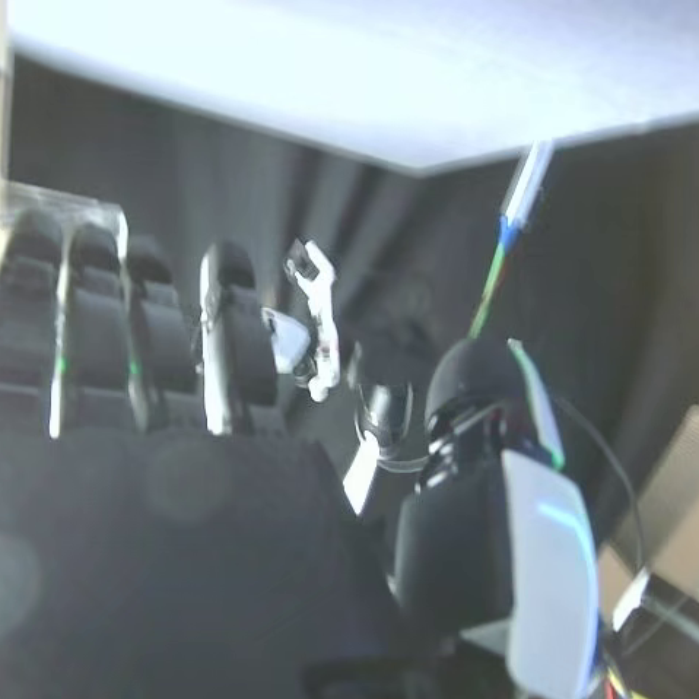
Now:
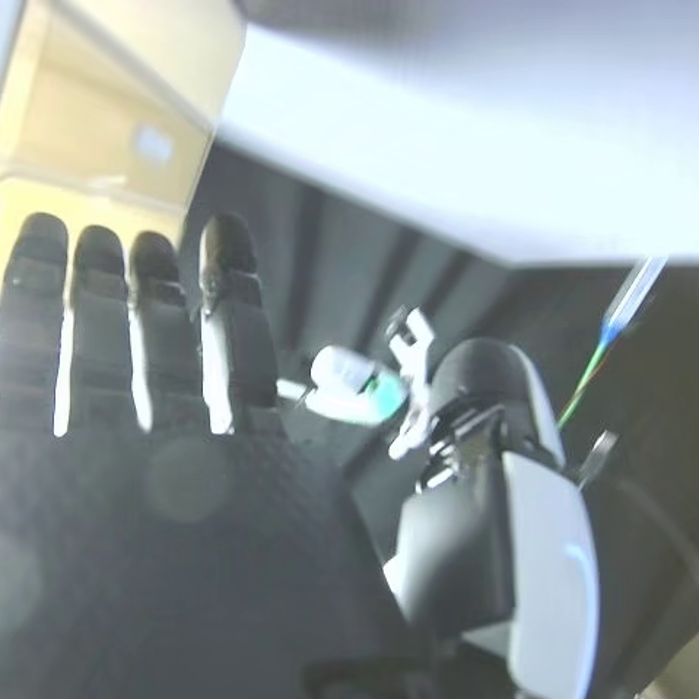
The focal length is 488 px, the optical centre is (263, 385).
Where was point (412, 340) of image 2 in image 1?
[313, 274]
